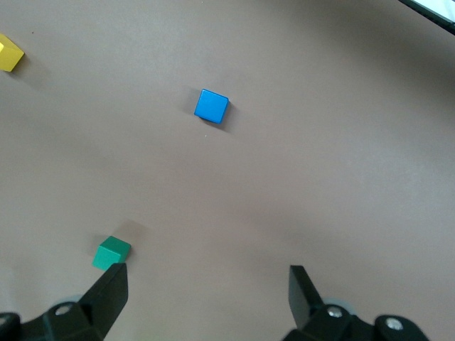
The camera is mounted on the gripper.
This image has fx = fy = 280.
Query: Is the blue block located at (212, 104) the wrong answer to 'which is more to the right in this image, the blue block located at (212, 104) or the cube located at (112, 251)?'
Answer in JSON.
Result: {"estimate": "no"}
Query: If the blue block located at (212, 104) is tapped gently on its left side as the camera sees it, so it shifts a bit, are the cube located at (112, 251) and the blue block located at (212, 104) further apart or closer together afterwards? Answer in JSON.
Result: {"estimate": "further apart"}
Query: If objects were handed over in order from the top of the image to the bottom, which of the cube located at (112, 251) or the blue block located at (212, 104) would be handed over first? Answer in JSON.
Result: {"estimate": "the blue block"}
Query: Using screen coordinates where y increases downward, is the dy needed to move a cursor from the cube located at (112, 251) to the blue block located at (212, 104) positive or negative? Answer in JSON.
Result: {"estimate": "negative"}
